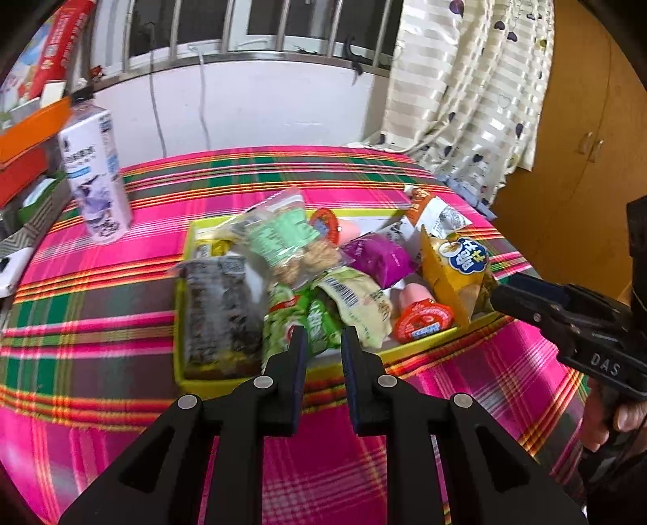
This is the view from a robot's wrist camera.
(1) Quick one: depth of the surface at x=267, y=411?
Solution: 6.9 cm
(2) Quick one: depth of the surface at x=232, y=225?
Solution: 19.5 cm
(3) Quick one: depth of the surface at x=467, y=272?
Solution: 17.3 cm
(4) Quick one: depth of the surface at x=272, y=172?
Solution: 37.4 cm
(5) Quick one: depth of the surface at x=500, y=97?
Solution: 52.4 cm
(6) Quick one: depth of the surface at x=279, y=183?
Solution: 34.7 cm
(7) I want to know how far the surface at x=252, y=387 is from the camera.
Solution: 7.5 cm
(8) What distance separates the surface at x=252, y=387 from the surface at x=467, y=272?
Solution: 17.4 cm
